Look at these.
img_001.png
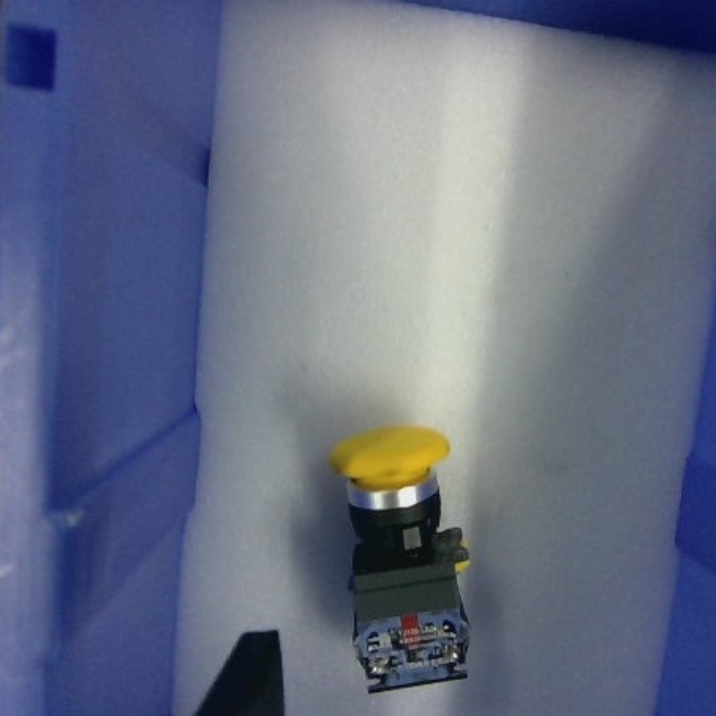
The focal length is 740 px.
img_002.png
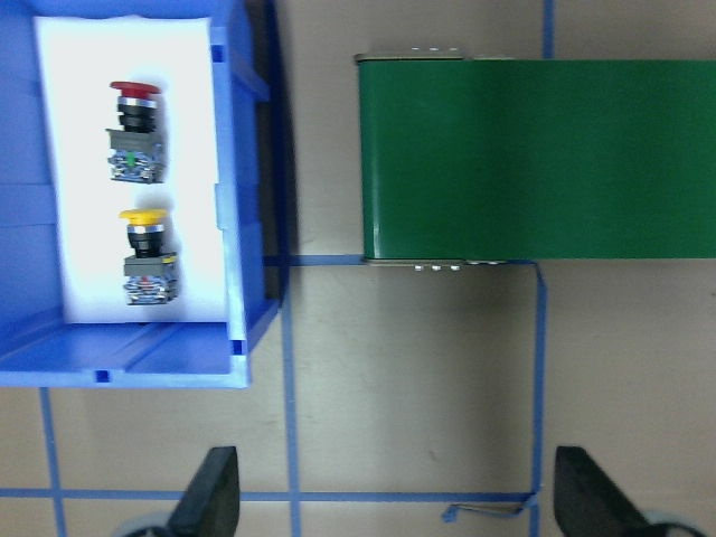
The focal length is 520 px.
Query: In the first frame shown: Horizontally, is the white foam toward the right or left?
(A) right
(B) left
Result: (A) right
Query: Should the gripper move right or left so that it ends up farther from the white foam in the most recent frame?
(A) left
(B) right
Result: (B) right
